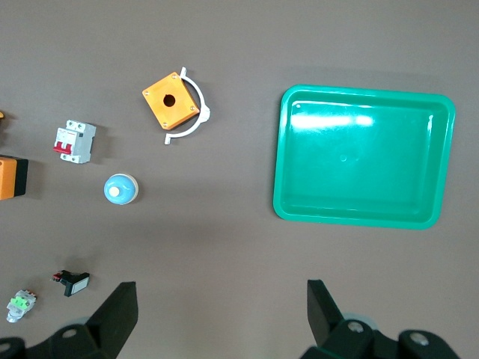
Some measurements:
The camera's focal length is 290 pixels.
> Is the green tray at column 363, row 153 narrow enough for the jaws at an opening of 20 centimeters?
no
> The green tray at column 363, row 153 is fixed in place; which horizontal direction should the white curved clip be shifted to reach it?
right
